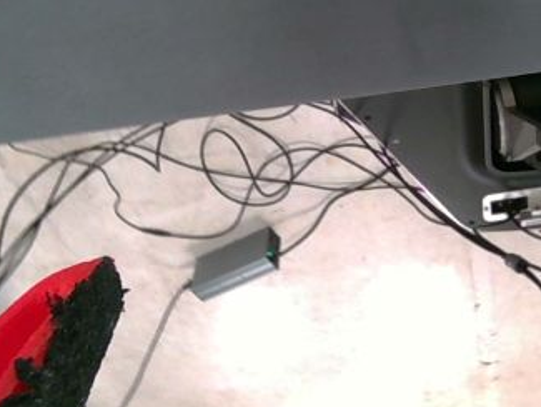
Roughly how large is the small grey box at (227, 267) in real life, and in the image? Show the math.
Physical span: about 21.7 cm
Edge pixels: (190, 284), (281, 243)
Span in pixels = sqrt((281 - 190)^2 + (284 - 243)^2) = 100 px
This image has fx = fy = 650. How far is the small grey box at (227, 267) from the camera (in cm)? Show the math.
Depth = focal length * physical span / span in pixels = 650 * 21.7 / 100 = 141.1 cm
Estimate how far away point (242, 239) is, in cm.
140.5
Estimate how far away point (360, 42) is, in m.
0.23
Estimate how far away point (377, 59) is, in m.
0.24
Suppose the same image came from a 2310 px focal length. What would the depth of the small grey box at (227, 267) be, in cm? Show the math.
Depth = focal length * physical span / span in pixels = 2310 * 21.7 / 100 = 501.3 cm
